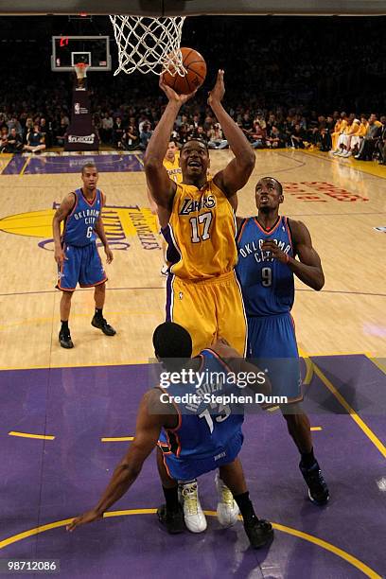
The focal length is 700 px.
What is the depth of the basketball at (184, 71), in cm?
400.0
